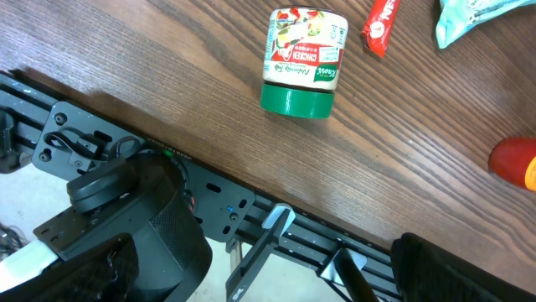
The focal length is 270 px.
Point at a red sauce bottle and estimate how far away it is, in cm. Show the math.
Pixel: (512, 156)
Opposite edges: (512, 137), (512, 183)
Apparent size = 183 − 137 = 46 px
Physical size ≈ 5.6 cm
Depth = focal length × physical size / apparent size = 270 × 5.6 / 46 = 32.9 cm
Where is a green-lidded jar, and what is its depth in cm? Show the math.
Pixel: (307, 29)
Opposite edges: (264, 56), (339, 66)
Apparent size = √((339 − 264)² + (66 − 56)²) = 76 px
Physical size ≈ 6.3 cm
Depth = focal length × physical size / apparent size = 270 × 6.3 / 76 = 22.4 cm
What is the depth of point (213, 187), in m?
0.268
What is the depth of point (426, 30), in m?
0.287
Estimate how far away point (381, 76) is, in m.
0.295
